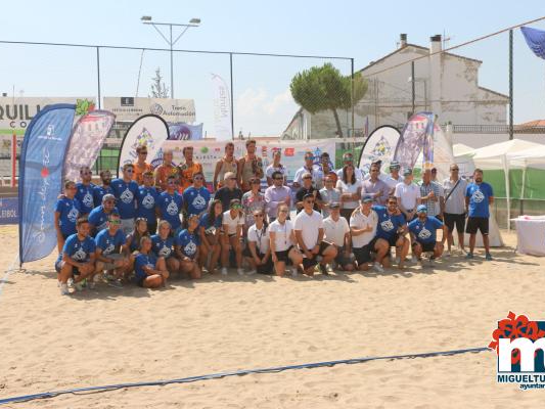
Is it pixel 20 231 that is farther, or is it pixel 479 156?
pixel 479 156

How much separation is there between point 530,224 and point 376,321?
4.93m

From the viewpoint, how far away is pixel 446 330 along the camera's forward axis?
5.56 m

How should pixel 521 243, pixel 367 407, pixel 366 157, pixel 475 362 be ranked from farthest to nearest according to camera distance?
pixel 366 157
pixel 521 243
pixel 475 362
pixel 367 407

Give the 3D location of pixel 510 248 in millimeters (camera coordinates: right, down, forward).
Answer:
(3948, 737, 10464)

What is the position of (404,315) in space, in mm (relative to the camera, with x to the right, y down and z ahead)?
(1282, 1078, 6153)

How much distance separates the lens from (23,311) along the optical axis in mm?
6548

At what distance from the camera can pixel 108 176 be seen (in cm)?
815

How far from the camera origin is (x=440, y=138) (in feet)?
35.6

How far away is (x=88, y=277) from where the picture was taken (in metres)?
7.58

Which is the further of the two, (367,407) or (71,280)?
(71,280)

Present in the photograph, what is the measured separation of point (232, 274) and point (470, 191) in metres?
3.86

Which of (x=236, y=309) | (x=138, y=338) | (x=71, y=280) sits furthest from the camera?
(x=71, y=280)

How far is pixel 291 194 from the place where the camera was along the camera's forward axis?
9887 millimetres

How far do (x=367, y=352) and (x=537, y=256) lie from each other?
576cm

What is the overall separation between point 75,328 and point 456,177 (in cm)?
630

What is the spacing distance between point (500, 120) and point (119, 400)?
114ft

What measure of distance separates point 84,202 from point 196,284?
1.83 metres

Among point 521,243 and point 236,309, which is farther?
point 521,243

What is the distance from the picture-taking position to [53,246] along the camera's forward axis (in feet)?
29.5

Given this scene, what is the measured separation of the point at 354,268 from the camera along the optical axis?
8703mm

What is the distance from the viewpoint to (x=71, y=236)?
7357 millimetres

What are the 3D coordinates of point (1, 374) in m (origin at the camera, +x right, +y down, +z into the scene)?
(-1.94, 1.22, 4.59)
